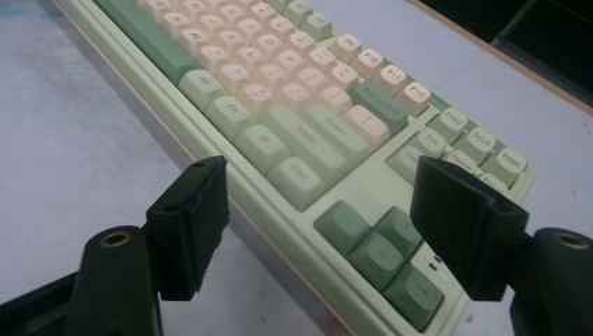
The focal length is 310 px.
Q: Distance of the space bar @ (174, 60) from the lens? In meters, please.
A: 0.159 m.
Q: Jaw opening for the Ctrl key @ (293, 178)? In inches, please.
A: 0.9 in.
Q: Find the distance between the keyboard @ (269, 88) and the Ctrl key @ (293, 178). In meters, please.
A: 0.062 m.
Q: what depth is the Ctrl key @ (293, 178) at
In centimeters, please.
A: 13.3 cm.
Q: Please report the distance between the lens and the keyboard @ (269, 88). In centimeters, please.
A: 16.8 cm.
